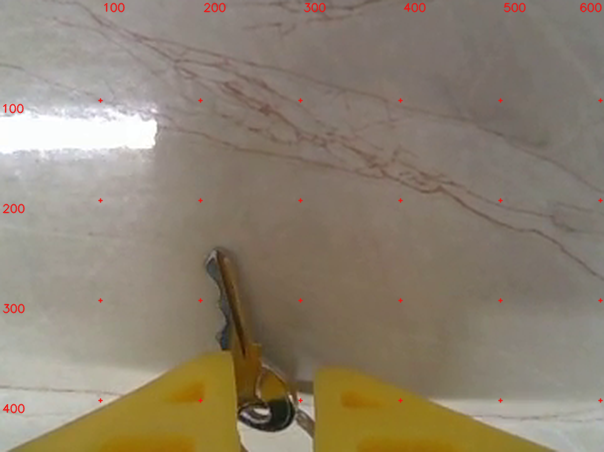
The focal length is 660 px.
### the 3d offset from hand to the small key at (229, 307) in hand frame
7 mm to the left, 13 mm up, 4 mm forward

